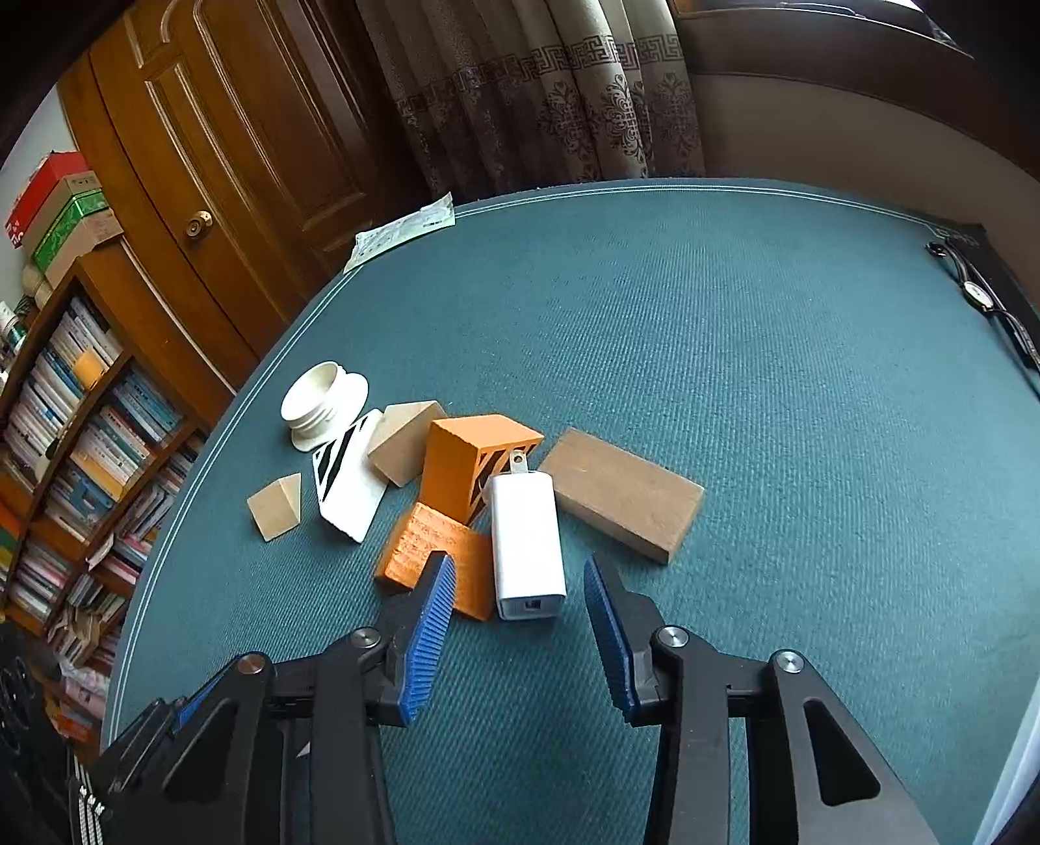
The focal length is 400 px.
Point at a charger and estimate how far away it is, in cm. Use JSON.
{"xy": [525, 532], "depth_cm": 11.9}
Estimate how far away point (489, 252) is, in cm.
30.8
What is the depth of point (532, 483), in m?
0.129
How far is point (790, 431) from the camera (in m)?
0.139
